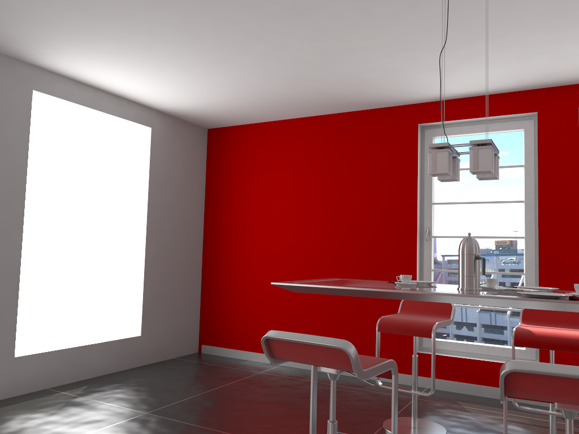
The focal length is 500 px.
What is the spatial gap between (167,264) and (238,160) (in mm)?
1401

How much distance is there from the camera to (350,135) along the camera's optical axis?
5022 millimetres

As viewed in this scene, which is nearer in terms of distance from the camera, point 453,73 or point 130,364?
point 453,73

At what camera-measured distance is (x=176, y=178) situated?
5449mm

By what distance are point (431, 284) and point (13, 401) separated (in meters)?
3.14

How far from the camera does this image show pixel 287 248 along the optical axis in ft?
17.3

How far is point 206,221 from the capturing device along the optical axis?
5.83m

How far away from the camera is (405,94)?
14.7ft

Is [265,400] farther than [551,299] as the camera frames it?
Yes

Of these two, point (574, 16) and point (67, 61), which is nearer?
point (574, 16)

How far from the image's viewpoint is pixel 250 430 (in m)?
3.25

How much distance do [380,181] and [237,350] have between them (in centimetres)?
239

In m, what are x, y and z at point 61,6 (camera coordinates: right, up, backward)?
(-1.38, 1.27, -3.02)

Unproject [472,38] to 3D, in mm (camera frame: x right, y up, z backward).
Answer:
(1200, 1174, -3289)

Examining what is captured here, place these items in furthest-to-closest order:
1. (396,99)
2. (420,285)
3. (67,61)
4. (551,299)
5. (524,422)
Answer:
(396,99)
(67,61)
(524,422)
(420,285)
(551,299)

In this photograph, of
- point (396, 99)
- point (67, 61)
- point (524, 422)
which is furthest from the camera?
point (396, 99)

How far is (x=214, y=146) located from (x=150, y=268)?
1639mm

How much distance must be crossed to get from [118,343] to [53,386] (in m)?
0.71

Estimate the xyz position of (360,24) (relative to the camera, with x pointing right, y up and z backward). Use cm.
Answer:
(44, 121, -314)

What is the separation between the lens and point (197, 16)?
3102 mm

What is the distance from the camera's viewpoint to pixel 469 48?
3459 millimetres

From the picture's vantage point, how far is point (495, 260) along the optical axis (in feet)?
14.4

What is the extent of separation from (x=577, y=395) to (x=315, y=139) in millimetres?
4028
